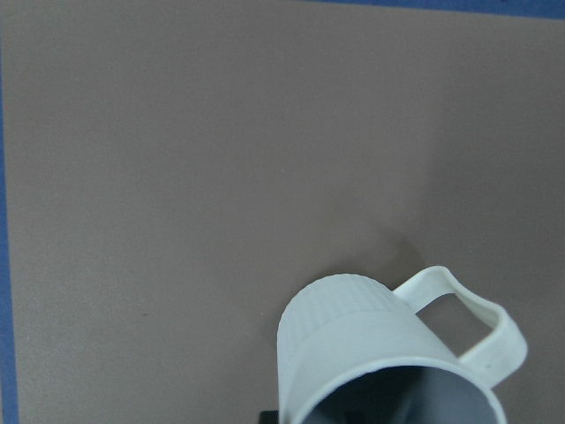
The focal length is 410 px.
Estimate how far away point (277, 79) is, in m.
0.22
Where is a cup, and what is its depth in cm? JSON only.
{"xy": [359, 359], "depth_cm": 14.1}
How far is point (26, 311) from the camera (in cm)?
23.9
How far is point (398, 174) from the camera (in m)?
0.23
